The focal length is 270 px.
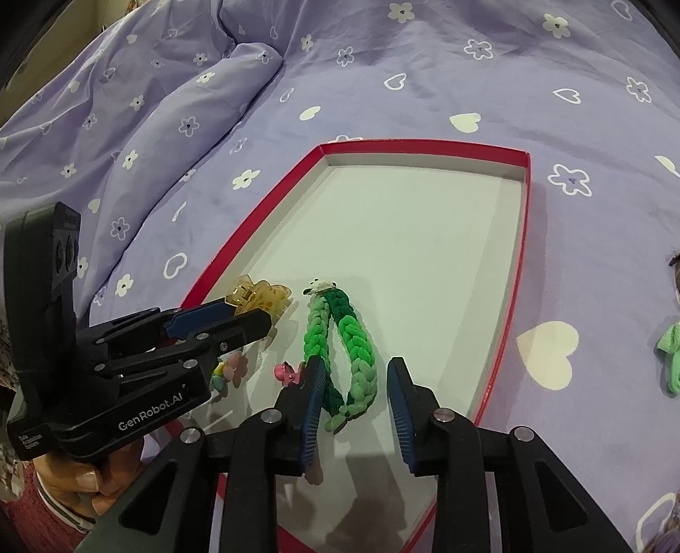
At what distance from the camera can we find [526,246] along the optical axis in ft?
0.48

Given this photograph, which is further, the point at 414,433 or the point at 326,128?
the point at 326,128

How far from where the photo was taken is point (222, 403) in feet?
0.52

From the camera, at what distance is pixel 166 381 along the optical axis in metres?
0.09

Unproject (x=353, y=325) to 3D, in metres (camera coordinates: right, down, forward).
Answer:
(0.007, 0.026, 0.144)

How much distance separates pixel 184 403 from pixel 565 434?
0.560 feet

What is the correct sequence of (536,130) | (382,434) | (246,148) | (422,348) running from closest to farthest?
(382,434)
(422,348)
(536,130)
(246,148)

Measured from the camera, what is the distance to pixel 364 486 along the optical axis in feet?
0.33

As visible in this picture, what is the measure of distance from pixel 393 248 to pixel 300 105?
1.242 ft

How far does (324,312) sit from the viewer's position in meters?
0.16

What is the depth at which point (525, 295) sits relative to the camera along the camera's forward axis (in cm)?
12.8

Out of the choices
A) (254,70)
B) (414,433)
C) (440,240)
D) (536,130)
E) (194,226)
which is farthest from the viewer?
(254,70)

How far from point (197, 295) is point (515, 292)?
220 mm

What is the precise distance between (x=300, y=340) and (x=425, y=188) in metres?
0.15

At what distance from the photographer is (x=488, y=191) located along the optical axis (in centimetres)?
18.6

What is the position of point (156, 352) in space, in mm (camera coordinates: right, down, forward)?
(-89, 35, 106)

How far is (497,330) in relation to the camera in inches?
4.90

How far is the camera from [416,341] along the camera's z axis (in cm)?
13.9

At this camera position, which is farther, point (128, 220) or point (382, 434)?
point (128, 220)

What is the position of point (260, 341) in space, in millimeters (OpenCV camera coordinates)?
(-55, 44, 177)

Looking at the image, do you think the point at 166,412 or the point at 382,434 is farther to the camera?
the point at 382,434

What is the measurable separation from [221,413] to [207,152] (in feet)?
1.78

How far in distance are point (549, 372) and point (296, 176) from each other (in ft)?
0.87
